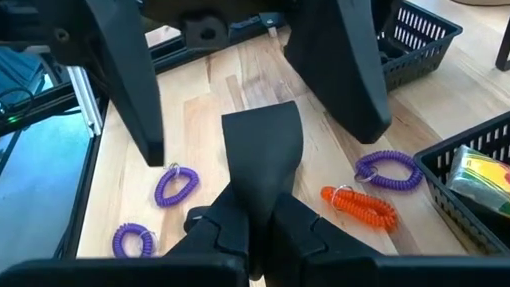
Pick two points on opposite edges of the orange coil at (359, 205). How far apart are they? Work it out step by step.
Real span ≈ 2.3 cm
Edges: (354, 218), (364, 194)
Apparent span = √((364 - 354)² + (218 - 194)²) = 26 px
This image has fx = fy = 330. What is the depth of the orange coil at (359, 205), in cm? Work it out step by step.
Depth = focal length × real span / apparent span = 330 × 2.3 / 26 = 29.2 cm
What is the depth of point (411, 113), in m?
0.340
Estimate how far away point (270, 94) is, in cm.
43.7
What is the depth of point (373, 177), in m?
0.299
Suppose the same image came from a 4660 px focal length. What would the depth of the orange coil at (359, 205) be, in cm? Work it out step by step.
Depth = focal length × real span / apparent span = 4660 × 2.3 / 26 = 412.2 cm
